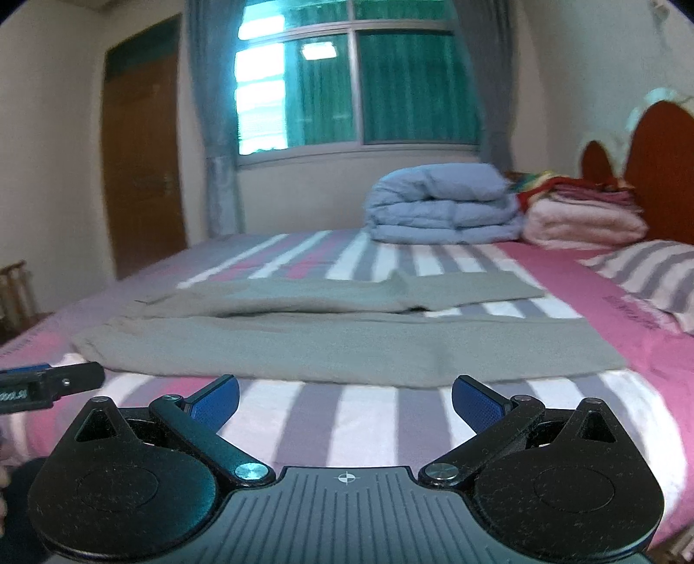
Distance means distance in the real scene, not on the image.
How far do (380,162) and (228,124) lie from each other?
3.126 feet

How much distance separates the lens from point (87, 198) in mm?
1727

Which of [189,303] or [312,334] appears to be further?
[189,303]

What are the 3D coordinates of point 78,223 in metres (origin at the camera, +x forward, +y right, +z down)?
(1.684, -1.944, -0.545)

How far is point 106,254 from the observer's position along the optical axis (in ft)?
6.685

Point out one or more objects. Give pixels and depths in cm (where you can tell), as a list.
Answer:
- striped pillow [642, 273]
- door [143, 152]: 171.1 cm

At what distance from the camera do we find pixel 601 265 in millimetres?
659

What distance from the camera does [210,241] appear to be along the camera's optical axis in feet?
4.532

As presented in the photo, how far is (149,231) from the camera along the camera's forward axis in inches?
75.68

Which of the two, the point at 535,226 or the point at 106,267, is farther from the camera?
the point at 106,267

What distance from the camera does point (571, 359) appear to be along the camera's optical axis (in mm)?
325

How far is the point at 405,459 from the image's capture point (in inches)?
9.15

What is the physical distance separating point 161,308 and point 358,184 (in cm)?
146.8

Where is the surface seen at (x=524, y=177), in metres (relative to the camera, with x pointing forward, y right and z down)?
(1.026, 0.676, -0.458)

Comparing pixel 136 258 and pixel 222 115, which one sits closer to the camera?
pixel 222 115

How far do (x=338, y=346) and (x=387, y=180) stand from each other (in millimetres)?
758

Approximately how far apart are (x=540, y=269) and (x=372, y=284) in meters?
0.432

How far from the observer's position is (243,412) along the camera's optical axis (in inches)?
11.78
